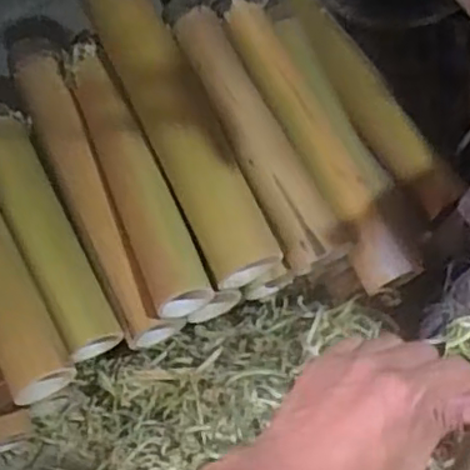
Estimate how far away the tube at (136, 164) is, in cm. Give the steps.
Endpoints: (78, 40), (189, 314)
Actual span ~ 35.8 cm
Span in the image = sqrt((189 - 78)**2 + (314 - 40)**2) = 296 px
Focal length ~ 720 px
Distance from the camera = focal length * actual span / span in the image = 720 * 35.8 / 296 = 87.1 cm
